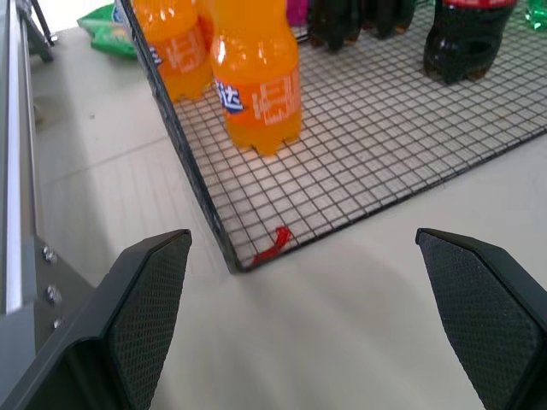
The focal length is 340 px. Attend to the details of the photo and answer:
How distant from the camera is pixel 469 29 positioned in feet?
0.88

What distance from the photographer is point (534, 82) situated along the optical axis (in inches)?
11.74

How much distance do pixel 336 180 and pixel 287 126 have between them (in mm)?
55

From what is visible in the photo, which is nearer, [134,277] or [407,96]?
[134,277]

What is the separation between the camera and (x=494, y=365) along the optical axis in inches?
2.68

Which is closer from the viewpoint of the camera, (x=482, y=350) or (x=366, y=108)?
(x=482, y=350)

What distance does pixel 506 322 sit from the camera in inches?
2.55

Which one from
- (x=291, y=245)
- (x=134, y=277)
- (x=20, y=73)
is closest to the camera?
(x=134, y=277)

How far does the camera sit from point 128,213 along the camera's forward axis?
0.25m

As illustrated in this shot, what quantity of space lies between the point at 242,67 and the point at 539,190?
211mm

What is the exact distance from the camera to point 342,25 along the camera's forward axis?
341 mm

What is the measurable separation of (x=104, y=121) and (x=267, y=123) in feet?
0.61

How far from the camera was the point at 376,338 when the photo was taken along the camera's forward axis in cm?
16.9

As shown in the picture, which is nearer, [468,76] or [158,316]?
[158,316]

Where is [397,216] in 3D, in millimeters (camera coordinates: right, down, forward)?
(81, 6, 220)

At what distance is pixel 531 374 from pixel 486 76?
33.3 centimetres

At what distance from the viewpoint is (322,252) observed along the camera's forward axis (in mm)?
209

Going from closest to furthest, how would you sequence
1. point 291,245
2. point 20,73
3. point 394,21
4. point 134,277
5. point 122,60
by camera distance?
point 134,277 → point 291,245 → point 20,73 → point 394,21 → point 122,60

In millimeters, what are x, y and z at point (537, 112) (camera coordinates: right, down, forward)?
(215, -77, 271)

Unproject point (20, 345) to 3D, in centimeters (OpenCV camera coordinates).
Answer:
(-8.6, 4.7, 11.3)

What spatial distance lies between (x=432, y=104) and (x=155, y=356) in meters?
0.30

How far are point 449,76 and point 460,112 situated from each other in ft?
0.13

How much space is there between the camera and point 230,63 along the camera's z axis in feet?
0.71
